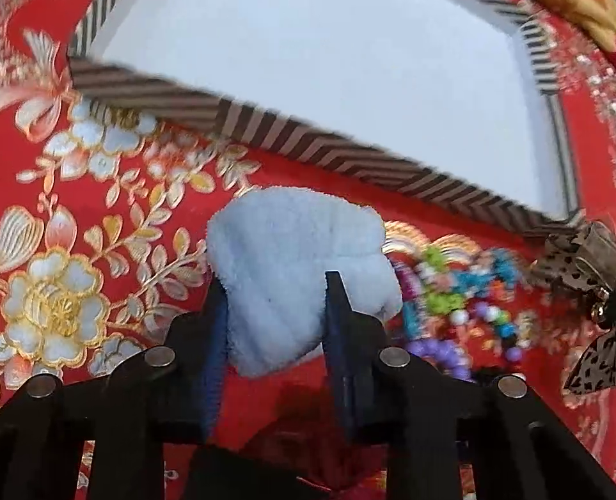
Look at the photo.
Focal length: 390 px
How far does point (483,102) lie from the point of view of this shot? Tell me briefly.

27.1 cm, roughly.

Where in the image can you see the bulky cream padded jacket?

I can't tell, because I don't see any bulky cream padded jacket.

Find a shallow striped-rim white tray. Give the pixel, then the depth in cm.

(150,95), 15.9 cm

